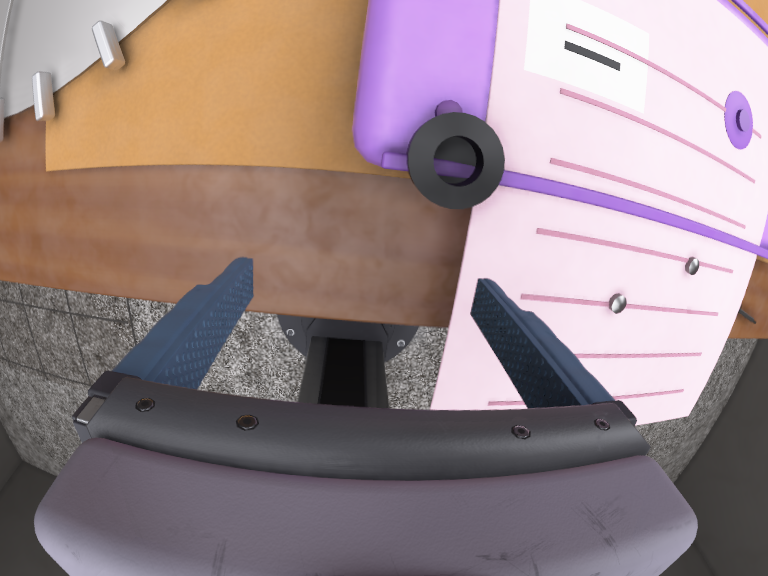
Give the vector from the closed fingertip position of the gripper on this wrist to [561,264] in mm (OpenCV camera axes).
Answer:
(168, -20, 92)

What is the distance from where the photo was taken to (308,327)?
1.065 metres

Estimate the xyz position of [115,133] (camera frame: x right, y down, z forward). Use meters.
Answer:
(-0.289, -0.166, 0.296)

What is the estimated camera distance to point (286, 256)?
367 mm

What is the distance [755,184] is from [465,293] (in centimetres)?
41.7

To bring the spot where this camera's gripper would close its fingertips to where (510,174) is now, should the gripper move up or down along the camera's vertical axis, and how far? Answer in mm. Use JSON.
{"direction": "up", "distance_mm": 88}

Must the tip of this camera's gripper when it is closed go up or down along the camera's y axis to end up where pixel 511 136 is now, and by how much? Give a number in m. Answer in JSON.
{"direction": "up", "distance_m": 0.117}

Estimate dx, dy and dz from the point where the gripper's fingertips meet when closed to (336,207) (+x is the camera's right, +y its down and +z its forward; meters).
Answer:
(-0.036, -0.078, 0.144)

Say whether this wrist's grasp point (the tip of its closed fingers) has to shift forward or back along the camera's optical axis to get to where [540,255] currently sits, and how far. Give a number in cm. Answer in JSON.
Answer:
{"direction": "forward", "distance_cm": 8.8}

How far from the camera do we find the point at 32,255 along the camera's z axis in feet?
1.108

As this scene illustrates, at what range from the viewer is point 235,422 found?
0.067m

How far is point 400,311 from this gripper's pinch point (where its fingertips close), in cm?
19.5

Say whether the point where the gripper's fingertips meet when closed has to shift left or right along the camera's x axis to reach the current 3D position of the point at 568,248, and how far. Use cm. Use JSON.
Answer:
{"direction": "right", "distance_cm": 17.3}

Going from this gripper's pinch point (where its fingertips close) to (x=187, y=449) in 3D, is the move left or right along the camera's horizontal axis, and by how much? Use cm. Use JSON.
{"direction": "left", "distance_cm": 2.6}

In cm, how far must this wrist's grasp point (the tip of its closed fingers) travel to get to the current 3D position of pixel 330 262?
17.3

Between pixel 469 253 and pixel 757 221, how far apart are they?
16.57 inches

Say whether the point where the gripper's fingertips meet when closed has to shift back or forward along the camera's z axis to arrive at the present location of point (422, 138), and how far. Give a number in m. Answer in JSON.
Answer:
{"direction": "forward", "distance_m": 0.028}

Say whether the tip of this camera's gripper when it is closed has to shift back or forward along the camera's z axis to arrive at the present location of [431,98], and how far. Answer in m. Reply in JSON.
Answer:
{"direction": "forward", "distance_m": 0.038}

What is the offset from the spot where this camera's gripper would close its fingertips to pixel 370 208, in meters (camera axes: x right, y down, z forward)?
(-0.003, -0.078, 0.146)

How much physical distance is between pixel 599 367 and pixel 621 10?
0.363 metres
